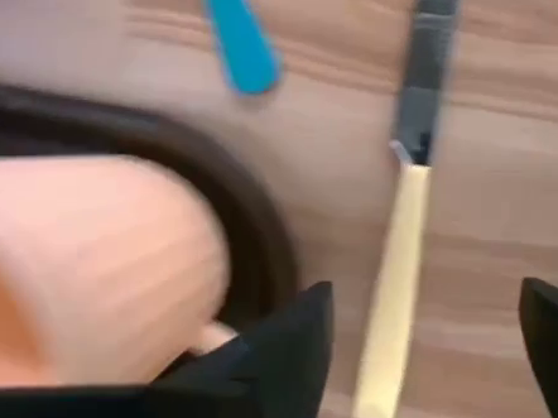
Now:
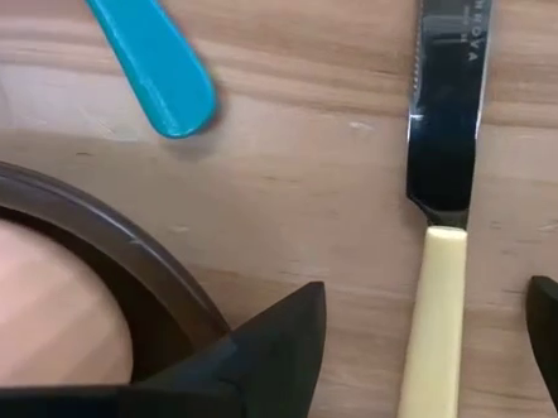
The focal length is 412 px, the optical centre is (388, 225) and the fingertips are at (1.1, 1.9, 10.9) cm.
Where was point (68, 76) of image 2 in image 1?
[179, 49]
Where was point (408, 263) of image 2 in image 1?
[385, 195]
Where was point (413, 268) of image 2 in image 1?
[388, 197]
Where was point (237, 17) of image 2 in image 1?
[297, 23]
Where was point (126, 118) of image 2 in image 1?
[215, 79]
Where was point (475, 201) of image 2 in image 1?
[436, 151]
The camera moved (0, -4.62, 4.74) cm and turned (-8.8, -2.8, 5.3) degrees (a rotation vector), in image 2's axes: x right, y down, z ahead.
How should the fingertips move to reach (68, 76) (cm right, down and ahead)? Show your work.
Match in image 1: (179, 49)
Lens distortion: small
Without the rotation = (179, 49) rotated by (8.8, 2.8, -5.3) degrees = (170, -5)
Parallax in x = 170 - 68 = 102 px
Pixels from centre = 170 - 388 = -218 px
Depth = (focal length * move right - pixels from centre * move ahead) / parallax = (412 * 0 - (-218) * 4.74) / 102 = (0 - (-1033.32)) / 102 = 1033.32 / 102 = 10.1 cm
Right of the camera = (x - centre x) * depth / focal length = (68 - 388) * 10.1 / 412 = -7.8 cm
Down from the camera = (y - centre y) * depth / focal length = (76 - 225) * 10.1 / 412 = -3.7 cm
Offset = (right, down, depth) - fingertips = (-7.8, -3.7, 10.1) - (1.1, 1.9, 10.9) = (-8.9, -5.6, -0.8) cm
Between the fingers? no
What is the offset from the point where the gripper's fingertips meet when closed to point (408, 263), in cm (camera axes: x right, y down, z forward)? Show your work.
Match in image 1: (385, 195)
Lens distortion: small
Without the rotation = (385, 195) rotated by (8.8, 2.8, -5.3) degrees = (400, 130)
Parallax in y = 130 - 263 = -133 px
Pixels from centre = 130 - 225 = -95 px
Depth = (focal length * move down - pixels from centre * move ahead) / parallax = (412 * (-4.62) - (-95) * 4.74) / (-133) = (-1903.44 - (-450.3)) / (-133) = -1453.14 / (-133) = 10.9 cm
Right of the camera = (x - centre x) * depth / focal length = (408 - 388) * 10.9 / 412 = 0.5 cm
Down from the camera = (y - centre y) * depth / focal length = (263 - 225) * 10.9 / 412 = 1.0 cm
Offset = (right, down, depth) - fingertips = (0.5, 1.0, 10.9) - (1.1, 1.9, 10.9) = (-0.6, -0.9, 0.0) cm
Between the fingers? yes
